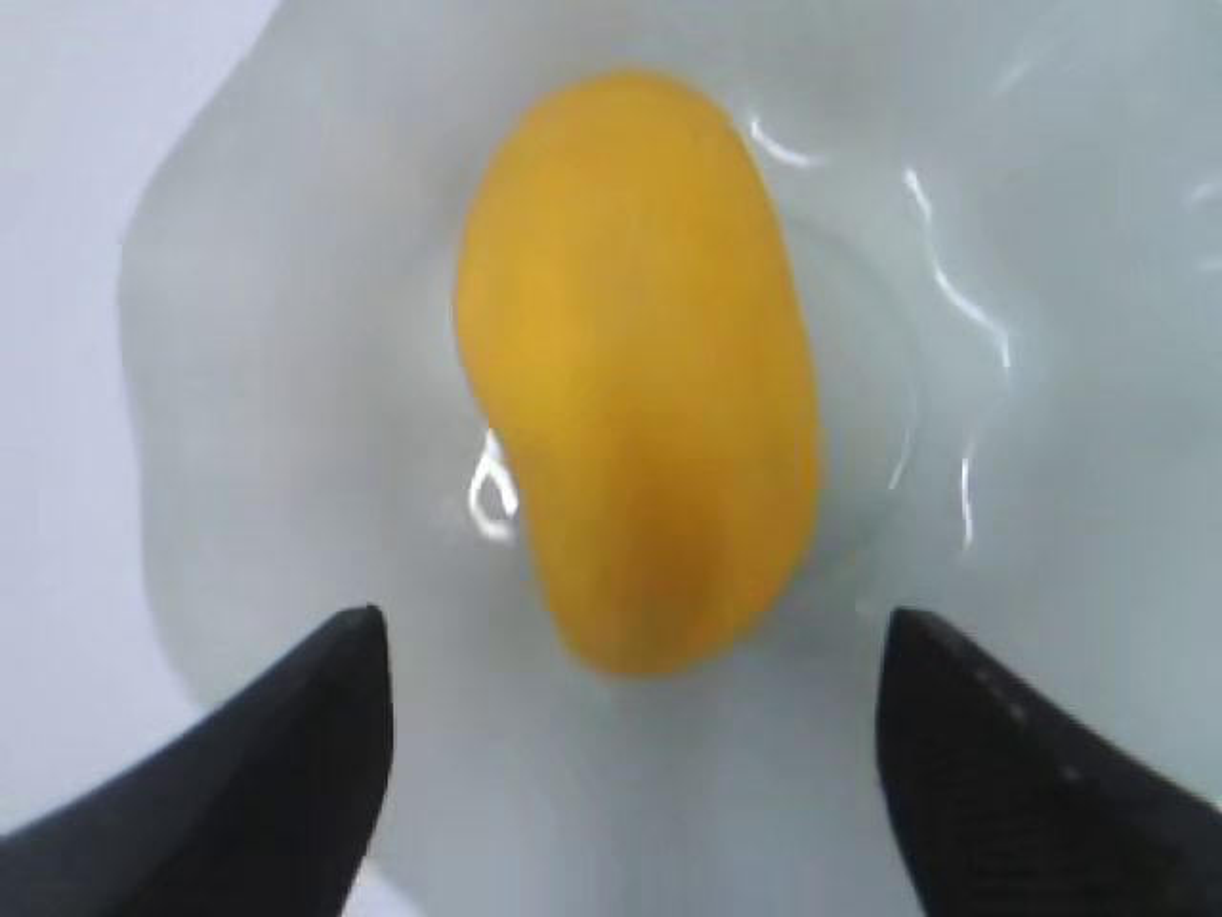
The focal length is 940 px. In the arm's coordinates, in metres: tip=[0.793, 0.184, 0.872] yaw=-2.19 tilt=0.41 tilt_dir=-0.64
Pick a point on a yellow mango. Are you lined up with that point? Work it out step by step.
Yellow mango: at (631, 333)
Where the gripper would land: (624, 627)
Gap right in the picture ≈ 0.001 m
Gap up in the picture ≈ 0.047 m
Picture right, in the arm's axes = (cos(yaw), sin(yaw)) = (cos(-2.19), sin(-2.19)) = (-0.580, -0.814)
Picture up, in the arm's axes = (-sin(yaw), cos(yaw)) = (0.814, -0.580)
Move = gap right · picture right + gap up · picture up = 0.001 · (-0.580, -0.814) + 0.047 · (0.814, -0.580) = (0.038, -0.028) m
Goal = tip + move = (0.793, 0.184) + (0.038, -0.028) = (0.831, 0.156) m
Distance to move = √(0.038² + (-0.028)²) = 0.047 m
Lined up (within 0.02 m)? 0.047 ≥ 0.02, so no
